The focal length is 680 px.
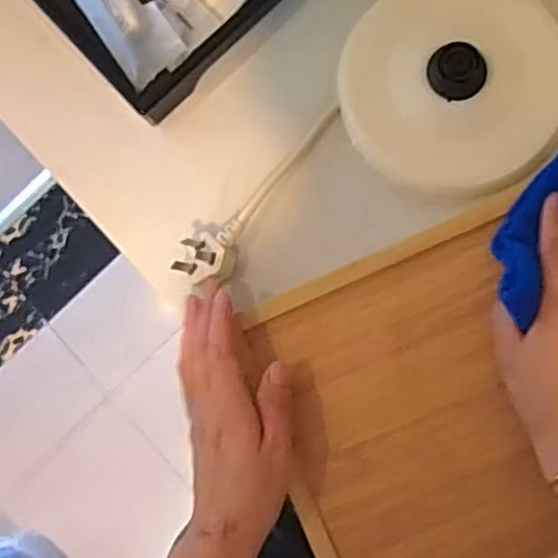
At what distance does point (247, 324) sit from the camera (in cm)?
43.1

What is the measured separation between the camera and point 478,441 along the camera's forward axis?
40.9cm

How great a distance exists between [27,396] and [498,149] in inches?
47.54

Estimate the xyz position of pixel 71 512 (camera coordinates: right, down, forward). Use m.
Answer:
(-0.424, 0.478, 1.449)

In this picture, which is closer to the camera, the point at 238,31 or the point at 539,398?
the point at 539,398

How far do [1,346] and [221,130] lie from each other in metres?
1.058

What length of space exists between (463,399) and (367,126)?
7.18 inches

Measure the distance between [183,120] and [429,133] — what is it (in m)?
0.171

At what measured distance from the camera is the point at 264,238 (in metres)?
0.456

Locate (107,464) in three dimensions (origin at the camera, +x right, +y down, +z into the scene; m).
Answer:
(-0.357, 0.387, 1.472)

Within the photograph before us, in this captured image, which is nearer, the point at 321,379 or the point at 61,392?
the point at 321,379

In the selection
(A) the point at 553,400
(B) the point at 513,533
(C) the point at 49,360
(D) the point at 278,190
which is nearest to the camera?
(A) the point at 553,400

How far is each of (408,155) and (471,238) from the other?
67 mm

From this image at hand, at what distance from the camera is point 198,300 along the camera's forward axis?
1.426ft

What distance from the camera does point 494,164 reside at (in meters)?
0.422

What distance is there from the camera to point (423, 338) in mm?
416

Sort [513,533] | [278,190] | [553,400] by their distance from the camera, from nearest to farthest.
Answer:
[553,400] < [513,533] < [278,190]

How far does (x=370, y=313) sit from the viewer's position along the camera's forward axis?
423mm

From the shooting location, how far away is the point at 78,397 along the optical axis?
143.7 centimetres

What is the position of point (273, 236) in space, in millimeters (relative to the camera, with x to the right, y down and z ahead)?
(-3, -29, 456)

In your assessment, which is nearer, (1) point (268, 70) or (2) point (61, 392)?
(1) point (268, 70)

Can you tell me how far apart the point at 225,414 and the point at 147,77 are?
23.0 centimetres

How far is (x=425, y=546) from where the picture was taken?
0.413 metres
